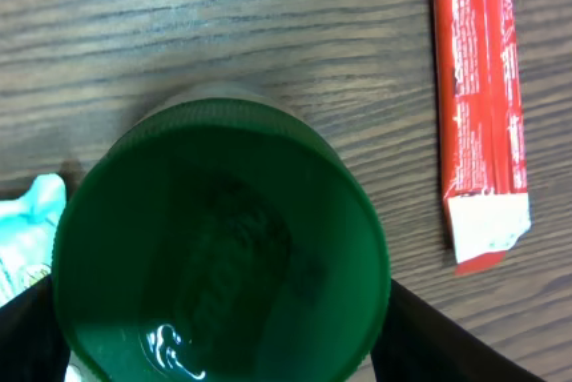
Copying the photo's arrangement of the green ribbed lid and the packet at pixel x=482, y=128 onto a shelf, which side would the packet at pixel x=482, y=128 occupy, right or left? -> right
With the camera's leftward direction counted as positive, is the sideways correction the gripper needs to line up with the packet at pixel x=482, y=128 positive or negative? -> negative
A laser rangefinder at the camera fires one pulse that strikes both the green ribbed lid and the packet at pixel x=482, y=128. Does the reflection off the green ribbed lid come back later? -> no
A list sorted from nearest to farthest from the camera puts the green ribbed lid before the packet at pixel x=482, y=128. Is that order wrong or correct? -> correct
